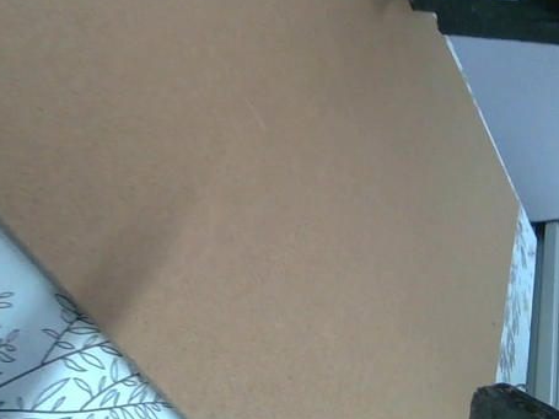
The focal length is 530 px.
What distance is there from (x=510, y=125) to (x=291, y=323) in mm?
363

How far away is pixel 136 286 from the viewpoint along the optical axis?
13.1cm

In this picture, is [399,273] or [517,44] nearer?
[399,273]

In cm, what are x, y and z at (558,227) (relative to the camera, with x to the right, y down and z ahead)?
(25.4, 1.7, 52.6)

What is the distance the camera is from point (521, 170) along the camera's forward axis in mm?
501

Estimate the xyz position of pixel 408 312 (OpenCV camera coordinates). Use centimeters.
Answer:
(5.8, 4.7, 25.2)

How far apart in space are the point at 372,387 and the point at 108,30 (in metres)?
0.163

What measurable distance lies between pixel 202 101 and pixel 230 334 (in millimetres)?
71

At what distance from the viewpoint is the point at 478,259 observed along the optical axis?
0.344 metres

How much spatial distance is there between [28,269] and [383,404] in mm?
160

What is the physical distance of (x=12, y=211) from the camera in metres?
0.108

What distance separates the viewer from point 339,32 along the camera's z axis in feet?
0.812

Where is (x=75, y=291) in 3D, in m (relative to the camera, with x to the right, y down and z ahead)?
(-0.047, 0.019, 0.116)

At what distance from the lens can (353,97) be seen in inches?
9.70

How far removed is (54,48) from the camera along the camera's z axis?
0.124m

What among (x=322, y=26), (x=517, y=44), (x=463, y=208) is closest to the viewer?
(x=322, y=26)

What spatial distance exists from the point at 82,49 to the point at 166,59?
1.13 inches

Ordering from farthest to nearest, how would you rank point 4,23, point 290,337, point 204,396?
point 290,337 → point 204,396 → point 4,23

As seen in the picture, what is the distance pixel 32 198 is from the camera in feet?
0.368

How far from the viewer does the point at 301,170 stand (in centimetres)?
20.2

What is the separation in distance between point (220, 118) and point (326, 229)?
64mm

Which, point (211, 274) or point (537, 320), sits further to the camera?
point (537, 320)

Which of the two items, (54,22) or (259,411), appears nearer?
(54,22)
